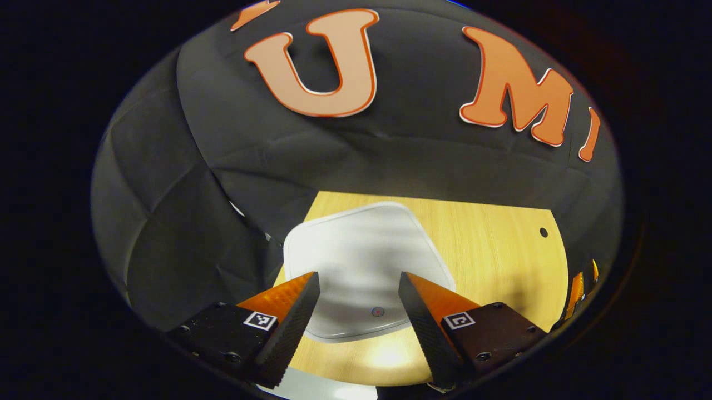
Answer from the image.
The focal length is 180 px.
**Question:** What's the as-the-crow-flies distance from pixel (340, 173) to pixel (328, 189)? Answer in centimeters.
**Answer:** As the crow flies, pixel (340, 173) to pixel (328, 189) is 12 centimetres.

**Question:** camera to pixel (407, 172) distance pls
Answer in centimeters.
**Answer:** The depth at pixel (407, 172) is 49 centimetres.

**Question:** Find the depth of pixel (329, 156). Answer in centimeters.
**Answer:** In camera coordinates, pixel (329, 156) has a depth of 47 centimetres.

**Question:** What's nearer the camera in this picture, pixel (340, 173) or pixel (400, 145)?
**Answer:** Depth-wise, of pixel (340, 173) and pixel (400, 145), the nearer is pixel (400, 145).

